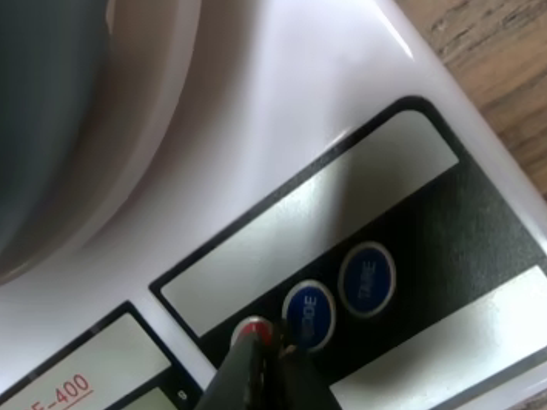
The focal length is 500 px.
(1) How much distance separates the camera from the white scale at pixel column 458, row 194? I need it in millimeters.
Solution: 90 mm, roughly.
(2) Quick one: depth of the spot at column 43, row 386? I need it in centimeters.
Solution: Estimated at 12.0 cm.
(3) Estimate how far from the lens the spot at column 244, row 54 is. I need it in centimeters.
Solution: It's about 9.3 cm away.
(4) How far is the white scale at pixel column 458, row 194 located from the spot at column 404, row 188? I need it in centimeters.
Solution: They're about 1.0 cm apart.
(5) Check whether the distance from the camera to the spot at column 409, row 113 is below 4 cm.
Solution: nope
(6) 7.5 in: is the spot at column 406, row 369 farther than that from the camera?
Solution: nope
